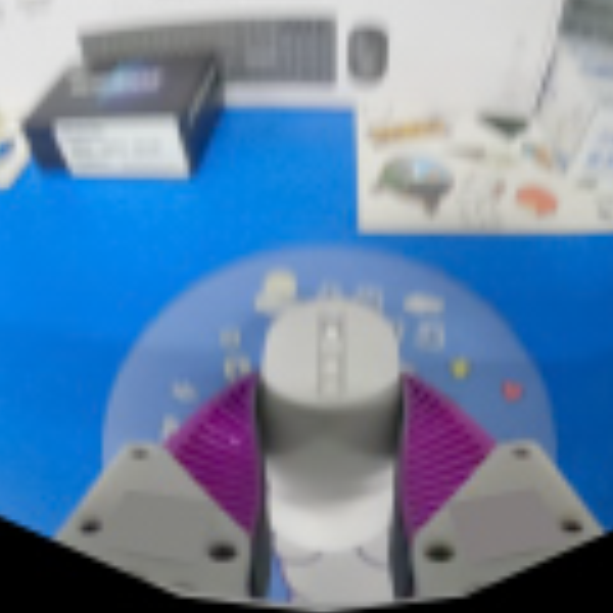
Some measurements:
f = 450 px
> How far does the grey computer mouse at x=329, y=360 lie from the point of view of this shot (m)?
0.142 m
> Can you measure the long white board at x=263, y=7 to the pale grey round mat at x=201, y=329 (m)?
0.225 m
> Please report the distance between the lens and the pale grey round mat at x=201, y=329. [m]
0.233 m
> Range to the surface at x=17, y=181 (m)?
0.307 m
> How far apart, point to point, are the grey computer mouse at x=329, y=360 and the black box at x=125, y=114 (m)?
0.227 m
> Give me the range from the camera to the long white board at x=263, y=7. [m]
0.264 m
> In this photo, does the black box at x=125, y=114 lie less than 0.5 m from the point the shot was taken from?
Yes
